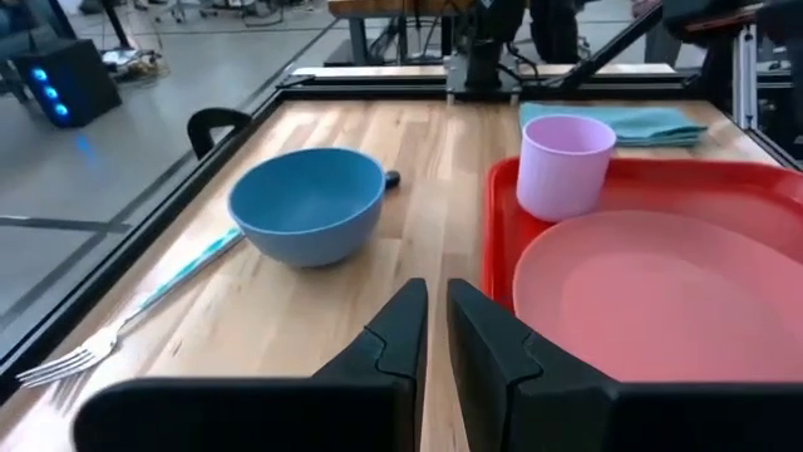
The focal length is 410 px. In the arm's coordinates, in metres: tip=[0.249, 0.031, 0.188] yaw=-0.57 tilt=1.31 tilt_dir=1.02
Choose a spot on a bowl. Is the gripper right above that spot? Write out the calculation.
Bowl: pixel (305, 199)
Where the gripper would land: below the picture
Gap right in the picture ≈ -0.134 m
Gap up in the picture ≈ 0.318 m
Picture right, in the arm's axes = (cos(yaw), sin(yaw)) = (cos(-0.57), sin(-0.57)) = (0.842, -0.540)
Picture up, in the arm's axes = (-sin(yaw), cos(yaw)) = (0.540, 0.842)
Move = gap right · picture right + gap up · picture up = -0.134 · (0.842, -0.540) + 0.318 · (0.540, 0.842) = (0.059, 0.340) m
New position = tip + move = (0.249, 0.031) + (0.059, 0.340) = (0.308, 0.371) m
Length of the move = √(0.059² + 0.340²) = 0.345 m
Lined up (within 0.02 m)? 0.345 ≥ 0.02, so no
